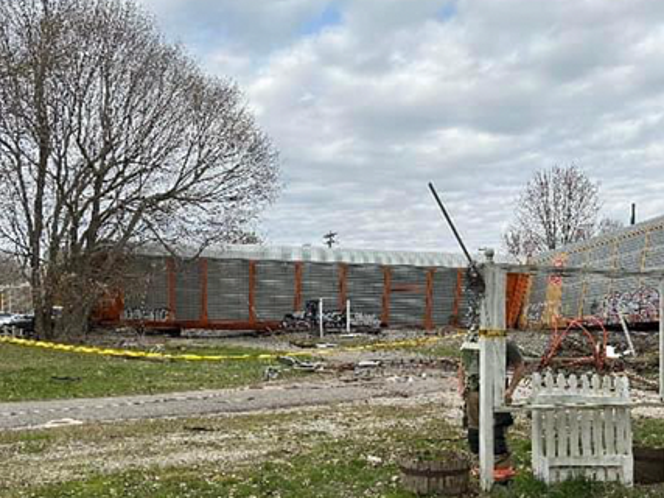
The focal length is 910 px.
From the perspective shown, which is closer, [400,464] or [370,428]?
[400,464]

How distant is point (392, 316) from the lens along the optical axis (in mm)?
52508

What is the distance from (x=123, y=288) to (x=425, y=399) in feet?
89.6

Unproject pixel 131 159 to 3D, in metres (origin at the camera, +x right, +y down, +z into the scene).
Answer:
(-8.91, -3.98, 40.91)

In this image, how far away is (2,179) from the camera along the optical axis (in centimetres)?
3828

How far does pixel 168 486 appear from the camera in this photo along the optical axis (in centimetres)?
931

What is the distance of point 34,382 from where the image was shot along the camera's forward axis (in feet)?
75.8

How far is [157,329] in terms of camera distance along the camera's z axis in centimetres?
4778

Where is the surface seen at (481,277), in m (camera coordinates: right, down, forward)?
(1.44, 0.28, 8.69)

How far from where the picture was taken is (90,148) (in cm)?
4061

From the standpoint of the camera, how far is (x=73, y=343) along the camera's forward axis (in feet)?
131

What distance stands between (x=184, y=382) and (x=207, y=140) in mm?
21860

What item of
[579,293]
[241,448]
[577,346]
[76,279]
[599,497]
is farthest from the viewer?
[76,279]

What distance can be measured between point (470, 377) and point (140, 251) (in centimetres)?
3654

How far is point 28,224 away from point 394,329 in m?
21.2

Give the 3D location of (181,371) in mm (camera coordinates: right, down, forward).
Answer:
(-4288, 3480, 26113)

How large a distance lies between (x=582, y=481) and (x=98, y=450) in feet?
21.7

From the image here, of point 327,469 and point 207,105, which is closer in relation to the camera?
point 327,469

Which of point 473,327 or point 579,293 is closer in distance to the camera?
point 473,327

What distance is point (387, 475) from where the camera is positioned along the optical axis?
9.61 m

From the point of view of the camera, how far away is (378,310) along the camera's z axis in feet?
171

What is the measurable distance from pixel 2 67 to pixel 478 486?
2221cm

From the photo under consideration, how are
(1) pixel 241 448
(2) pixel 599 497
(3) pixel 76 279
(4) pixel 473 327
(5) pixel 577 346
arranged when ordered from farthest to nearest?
1. (3) pixel 76 279
2. (5) pixel 577 346
3. (1) pixel 241 448
4. (4) pixel 473 327
5. (2) pixel 599 497
